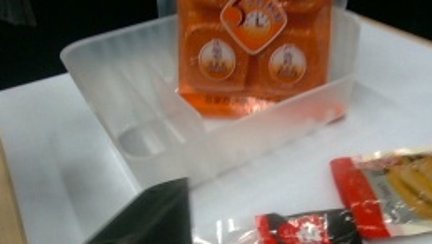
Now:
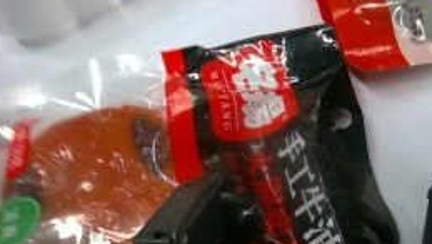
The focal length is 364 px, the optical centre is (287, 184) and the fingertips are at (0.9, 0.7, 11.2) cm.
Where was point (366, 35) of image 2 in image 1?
[368, 218]
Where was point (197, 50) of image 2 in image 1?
[275, 216]
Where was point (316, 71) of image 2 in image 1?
[342, 233]
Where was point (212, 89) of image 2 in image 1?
[288, 241]
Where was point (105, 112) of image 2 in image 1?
out of view
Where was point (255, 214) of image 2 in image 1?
out of view
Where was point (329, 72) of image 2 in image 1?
[349, 235]
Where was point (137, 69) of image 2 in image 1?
[243, 226]
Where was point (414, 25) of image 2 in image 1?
[392, 214]
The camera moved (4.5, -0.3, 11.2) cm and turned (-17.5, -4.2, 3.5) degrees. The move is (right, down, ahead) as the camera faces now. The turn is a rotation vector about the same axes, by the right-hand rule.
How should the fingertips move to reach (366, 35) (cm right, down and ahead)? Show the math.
Match in image 1: (368, 218)
Lens distortion: small
Corrected for the turn = (368, 218) rotated by (17.5, 4.2, -3.5) degrees = (397, 99)
Parallax in y = 99 − 35 = 64 px
Pixels from centre = 99 − 184 = -85 px
Depth = (focal length × move down − pixels from centre × move ahead) ÷ parallax = (364 × (-0.3) − (-85) × 11.2) ÷ 64 = (-109.2 − (-952)) ÷ 64 = 842.8 ÷ 64 = 13.2 cm
Right of the camera = (x − centre x) × depth ÷ focal length = (366 − 287) × 13.2 ÷ 364 = 2.9 cm
Down from the camera = (y − centre y) × depth ÷ focal length = (35 − 184) × 13.2 ÷ 364 = -5.4 cm
From the fingertips = (right, down, depth) − fingertips = (2.9, -5.4, 13.2) − (0.9, 0.7, 11.2) = (2.0, -6.1, 2.0) cm
Between the fingers? no
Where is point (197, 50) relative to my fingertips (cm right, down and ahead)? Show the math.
Match in image 1: (275, 216)
Lens distortion: small
Corrected for the turn = (275, 216) rotated by (17.5, 4.2, -3.5) degrees = (300, 103)
Parallax in x = 300 − 197 = 103 px
Pixels from centre = 300 − 287 = 13 px
Depth = (focal length × move right − pixels from centre × move ahead) ÷ parallax = (364 × 4.5 − 13 × 11.2) ÷ 103 = (1638 − 145.6) ÷ 103 = 1492.4 ÷ 103 = 14.5 cm
Right of the camera = (x − centre x) × depth ÷ focal length = (197 − 287) × 14.5 ÷ 364 = -3.6 cm
Down from the camera = (y − centre y) × depth ÷ focal length = (50 − 184) × 14.5 ÷ 364 = -5.3 cm
From the fingertips = (right, down, depth) − fingertips = (-3.6, -5.3, 14.5) − (0.9, 0.7, 11.2) = (-4.5, -6.0, 3.3) cm
Between the fingers? no
